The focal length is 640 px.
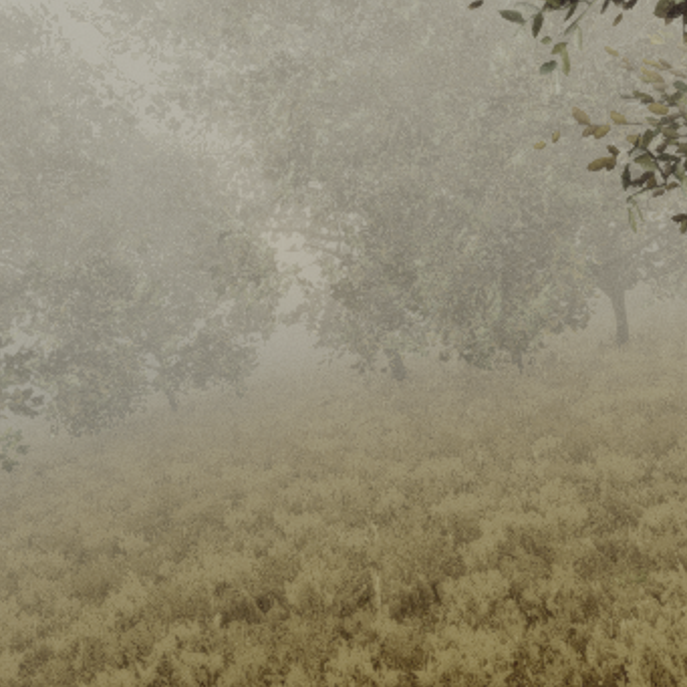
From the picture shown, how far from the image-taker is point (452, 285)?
16.6 meters

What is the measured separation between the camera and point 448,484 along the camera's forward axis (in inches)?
394

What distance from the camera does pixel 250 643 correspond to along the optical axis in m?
6.62

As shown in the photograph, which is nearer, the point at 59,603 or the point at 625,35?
the point at 59,603

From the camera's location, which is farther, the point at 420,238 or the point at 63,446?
the point at 63,446

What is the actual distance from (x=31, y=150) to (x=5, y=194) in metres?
1.43

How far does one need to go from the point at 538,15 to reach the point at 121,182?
21.3 metres

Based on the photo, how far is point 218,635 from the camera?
7.13 meters

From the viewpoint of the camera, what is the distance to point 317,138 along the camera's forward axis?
1424 cm

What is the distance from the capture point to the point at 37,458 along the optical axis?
21953 millimetres

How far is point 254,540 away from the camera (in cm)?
949

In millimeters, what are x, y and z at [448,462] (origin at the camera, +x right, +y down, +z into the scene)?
(1652, 1811, 10295)

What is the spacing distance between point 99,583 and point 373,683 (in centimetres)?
459

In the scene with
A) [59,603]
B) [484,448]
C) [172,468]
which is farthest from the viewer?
[172,468]

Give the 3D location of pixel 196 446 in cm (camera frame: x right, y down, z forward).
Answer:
(-398, 270, 1795)

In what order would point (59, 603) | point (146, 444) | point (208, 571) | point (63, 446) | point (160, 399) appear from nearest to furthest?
point (208, 571) → point (59, 603) → point (146, 444) → point (63, 446) → point (160, 399)

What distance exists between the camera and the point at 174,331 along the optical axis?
2369cm

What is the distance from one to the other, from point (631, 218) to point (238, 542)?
744cm

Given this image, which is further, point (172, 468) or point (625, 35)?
point (625, 35)

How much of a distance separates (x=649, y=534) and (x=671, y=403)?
5.27 m

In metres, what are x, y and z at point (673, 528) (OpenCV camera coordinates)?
(3.55, 1.95, 7.08)

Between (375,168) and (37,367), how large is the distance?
11743mm

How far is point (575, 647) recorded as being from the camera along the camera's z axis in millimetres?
5876
